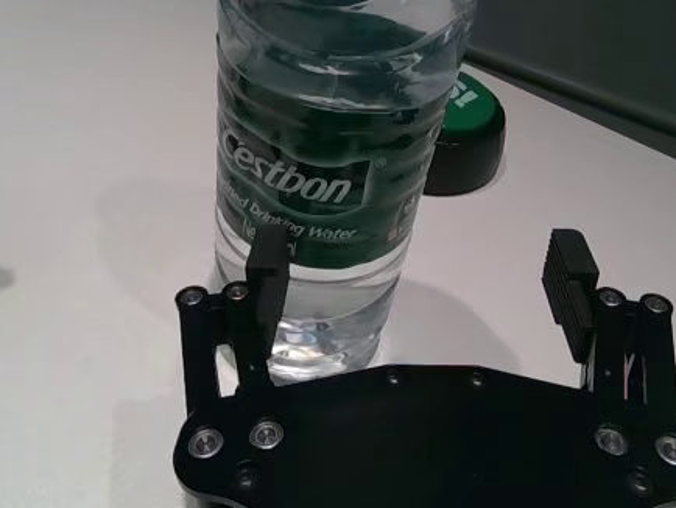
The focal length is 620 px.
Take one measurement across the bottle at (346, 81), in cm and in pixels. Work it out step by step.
Real size ≈ 5.5 cm
Edges: (219, 72), (453, 89)
Size in pixels = √((453 - 219)² + (89 - 72)²) = 235 px
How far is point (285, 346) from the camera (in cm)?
19.1
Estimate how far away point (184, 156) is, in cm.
29.0
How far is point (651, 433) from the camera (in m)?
0.102
